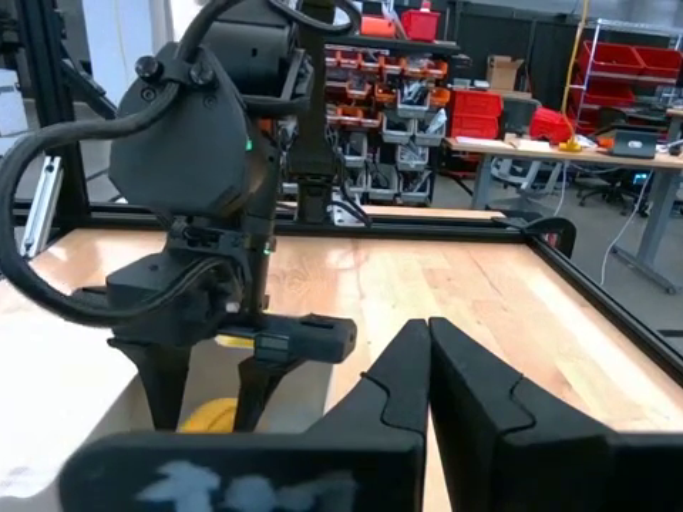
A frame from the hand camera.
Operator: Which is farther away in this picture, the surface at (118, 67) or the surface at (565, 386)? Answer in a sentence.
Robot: In this photo, of the surface at (118, 67) and the surface at (565, 386), the more distant one is the surface at (118, 67).
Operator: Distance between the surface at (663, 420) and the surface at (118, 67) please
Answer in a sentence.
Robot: In the real scene, the surface at (663, 420) and the surface at (118, 67) are separated by 499.5 cm, point to point.
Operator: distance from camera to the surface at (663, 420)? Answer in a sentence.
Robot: The z-distance from the camera to the surface at (663, 420) is 36.4 cm.
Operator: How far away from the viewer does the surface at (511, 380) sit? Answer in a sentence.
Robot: The picture puts the surface at (511, 380) at a depth of 6.9 cm.
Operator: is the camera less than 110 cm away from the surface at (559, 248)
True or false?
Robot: true
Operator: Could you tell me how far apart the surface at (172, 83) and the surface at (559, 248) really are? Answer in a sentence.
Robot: In the real scene, the surface at (172, 83) and the surface at (559, 248) are separated by 67.6 cm, point to point.
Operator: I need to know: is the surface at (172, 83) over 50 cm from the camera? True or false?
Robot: false
